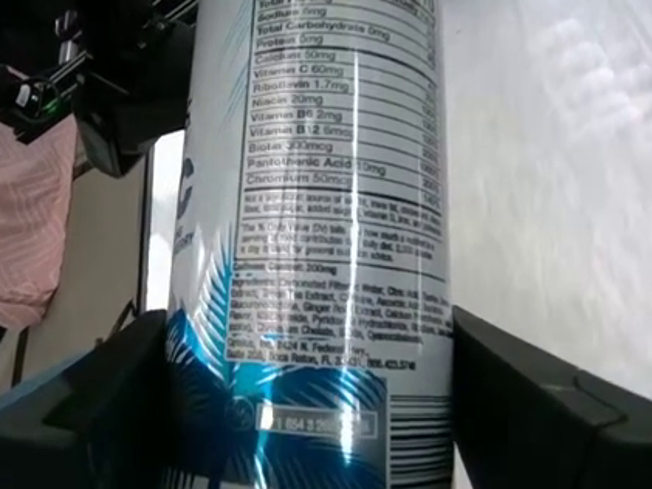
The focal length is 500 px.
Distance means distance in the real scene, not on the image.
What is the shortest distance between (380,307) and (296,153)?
0.029m

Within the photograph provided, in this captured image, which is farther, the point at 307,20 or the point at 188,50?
the point at 188,50

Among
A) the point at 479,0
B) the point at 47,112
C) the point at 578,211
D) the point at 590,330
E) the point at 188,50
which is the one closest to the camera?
the point at 188,50

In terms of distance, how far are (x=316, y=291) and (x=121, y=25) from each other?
123 mm

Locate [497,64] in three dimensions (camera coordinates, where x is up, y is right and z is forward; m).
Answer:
(0.118, 0.110, 0.347)

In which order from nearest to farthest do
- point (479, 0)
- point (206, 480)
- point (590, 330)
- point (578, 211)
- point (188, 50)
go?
point (206, 480)
point (188, 50)
point (590, 330)
point (578, 211)
point (479, 0)

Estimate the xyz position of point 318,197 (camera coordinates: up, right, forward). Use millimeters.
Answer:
(8, -2, 83)

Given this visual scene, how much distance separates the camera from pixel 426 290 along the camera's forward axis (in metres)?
0.088

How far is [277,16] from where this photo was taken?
0.091m

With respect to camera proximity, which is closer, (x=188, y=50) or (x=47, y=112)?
(x=188, y=50)

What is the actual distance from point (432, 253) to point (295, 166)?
2.9 centimetres

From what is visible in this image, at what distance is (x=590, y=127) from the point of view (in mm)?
304

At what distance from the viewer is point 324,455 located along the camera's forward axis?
73mm

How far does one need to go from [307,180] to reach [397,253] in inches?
0.75

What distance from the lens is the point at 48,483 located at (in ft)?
0.142

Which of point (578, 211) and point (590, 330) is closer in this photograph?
point (590, 330)

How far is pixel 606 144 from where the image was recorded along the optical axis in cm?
29.7

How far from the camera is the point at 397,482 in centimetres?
7.7

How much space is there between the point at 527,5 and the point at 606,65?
0.072 m

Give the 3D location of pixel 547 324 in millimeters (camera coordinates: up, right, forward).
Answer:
(-42, 114, 281)

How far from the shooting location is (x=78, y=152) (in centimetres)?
230.5

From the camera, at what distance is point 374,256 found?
0.083 metres
